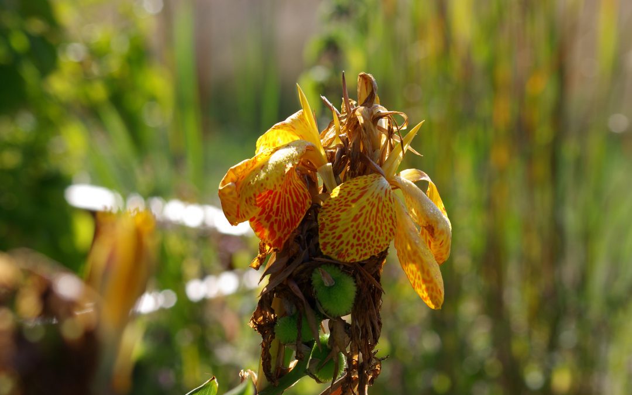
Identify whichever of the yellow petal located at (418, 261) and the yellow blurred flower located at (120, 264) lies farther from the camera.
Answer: the yellow blurred flower
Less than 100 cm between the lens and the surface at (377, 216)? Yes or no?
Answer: yes
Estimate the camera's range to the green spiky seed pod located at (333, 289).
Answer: roughly 48.6 cm
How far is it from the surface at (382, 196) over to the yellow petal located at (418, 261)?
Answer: roughly 3.8 cm
